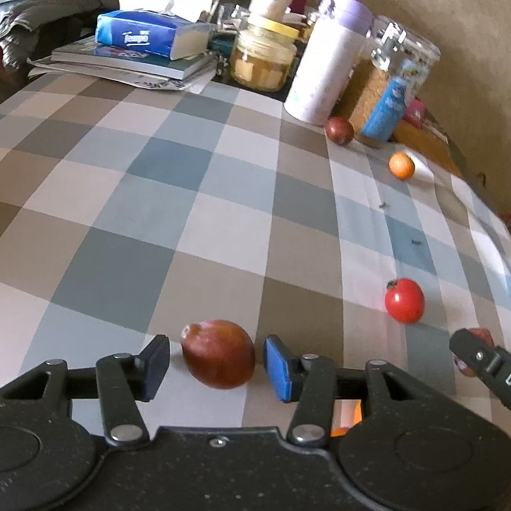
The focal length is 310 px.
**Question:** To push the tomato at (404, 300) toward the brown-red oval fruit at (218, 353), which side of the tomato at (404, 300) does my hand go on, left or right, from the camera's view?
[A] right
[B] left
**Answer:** A

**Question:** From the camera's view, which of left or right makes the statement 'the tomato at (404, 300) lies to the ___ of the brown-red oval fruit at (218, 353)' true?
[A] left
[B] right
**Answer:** B

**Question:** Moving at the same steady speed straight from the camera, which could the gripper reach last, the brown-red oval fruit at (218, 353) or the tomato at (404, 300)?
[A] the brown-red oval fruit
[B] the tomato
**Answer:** B

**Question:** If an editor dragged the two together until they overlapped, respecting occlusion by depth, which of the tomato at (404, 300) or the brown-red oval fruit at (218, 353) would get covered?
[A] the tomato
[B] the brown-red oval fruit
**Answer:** A

